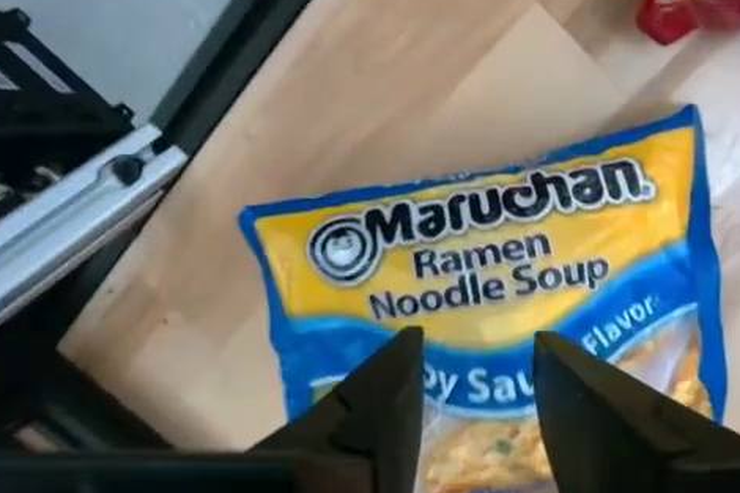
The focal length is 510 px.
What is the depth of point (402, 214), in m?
0.151
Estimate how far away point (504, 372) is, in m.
0.141
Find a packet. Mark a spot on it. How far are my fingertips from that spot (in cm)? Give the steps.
Where the fingertips would meet: at (483, 351), depth: about 10.9 cm
Packet: at (561, 244), depth: about 14.4 cm
Forward = object depth - fingertip depth = 14.4 - 10.9 = 3.5 cm
Right of the fingertips: about 2.5 cm
Down from the fingertips: about -2.4 cm
Total distance = sqrt(forward^2 + right^2 + down^2) = sqrt(3.5^2 + 2.5^2 + (-2.4)^2) = 4.9 cm
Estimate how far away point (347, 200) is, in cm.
15.8
